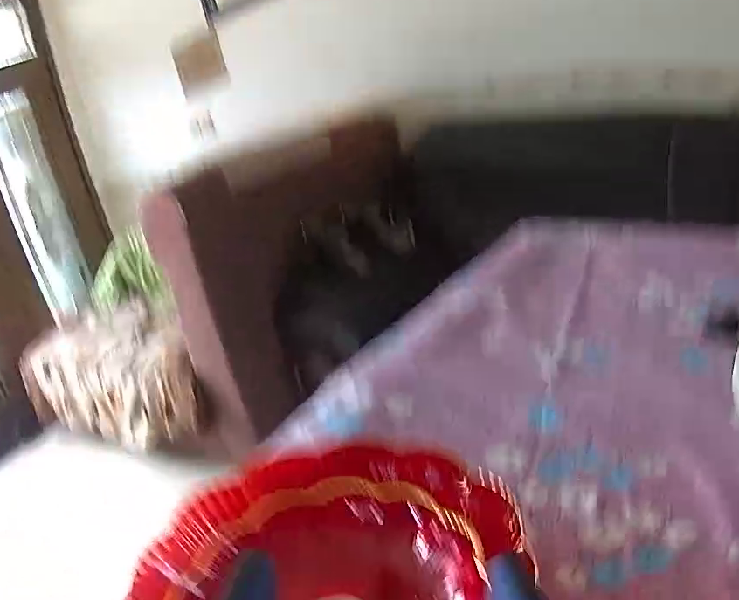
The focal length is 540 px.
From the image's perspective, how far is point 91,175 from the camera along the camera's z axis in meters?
3.026

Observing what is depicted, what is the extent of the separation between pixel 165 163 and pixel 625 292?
106.81 inches

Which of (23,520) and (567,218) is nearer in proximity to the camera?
(567,218)

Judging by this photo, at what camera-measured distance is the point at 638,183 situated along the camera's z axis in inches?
52.55

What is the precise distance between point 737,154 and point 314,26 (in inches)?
61.44

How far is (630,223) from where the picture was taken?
1.351m

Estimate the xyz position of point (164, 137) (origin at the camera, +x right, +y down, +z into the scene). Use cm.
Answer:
(-106.9, -91.0, 264.1)

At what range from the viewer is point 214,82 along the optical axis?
231.7 centimetres

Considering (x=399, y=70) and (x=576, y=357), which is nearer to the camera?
(x=576, y=357)

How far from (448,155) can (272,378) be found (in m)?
0.874

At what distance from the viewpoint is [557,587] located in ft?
0.727

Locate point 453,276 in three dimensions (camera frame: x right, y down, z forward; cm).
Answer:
(25.3, -7.5, 162.2)

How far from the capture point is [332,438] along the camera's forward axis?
1.207 ft

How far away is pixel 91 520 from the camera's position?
158.0 cm

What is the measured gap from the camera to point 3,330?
2534 millimetres

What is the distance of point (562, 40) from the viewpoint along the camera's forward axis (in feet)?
4.994

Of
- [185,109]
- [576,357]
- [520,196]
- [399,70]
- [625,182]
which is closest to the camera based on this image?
[576,357]

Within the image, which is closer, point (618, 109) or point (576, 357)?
point (576, 357)

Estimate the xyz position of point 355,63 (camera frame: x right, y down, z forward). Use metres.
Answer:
(-0.057, -0.928, 1.943)

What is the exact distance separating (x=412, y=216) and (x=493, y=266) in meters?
1.104

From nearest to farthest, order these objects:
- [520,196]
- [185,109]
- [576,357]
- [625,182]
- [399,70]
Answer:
1. [576,357]
2. [625,182]
3. [520,196]
4. [399,70]
5. [185,109]

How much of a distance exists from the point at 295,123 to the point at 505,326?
1949mm

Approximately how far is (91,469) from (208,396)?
83.9 cm
